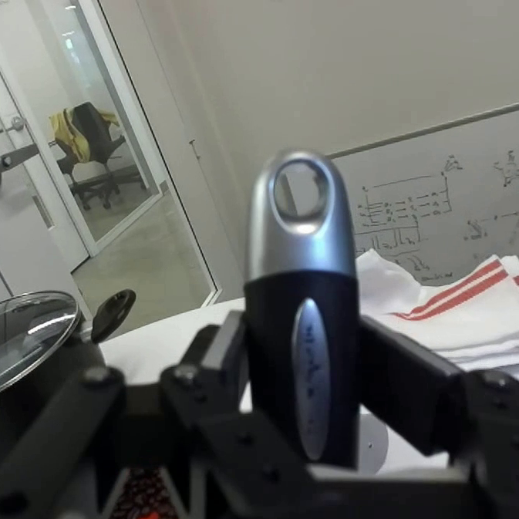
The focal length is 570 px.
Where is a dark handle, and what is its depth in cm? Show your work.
Pixel: (115, 309)
Edge pixels: (90, 337), (132, 291)
Size in the image = √((132 - 90)² + (337 - 291)²) = 62 px
Physical size ≈ 7.2 cm
Distance from the camera = focal length × physical size / size in the image = 570 × 7.2 / 62 = 66.2 cm
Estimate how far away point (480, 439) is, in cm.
9.5
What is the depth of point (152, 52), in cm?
182.4
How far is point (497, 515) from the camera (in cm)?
7.7
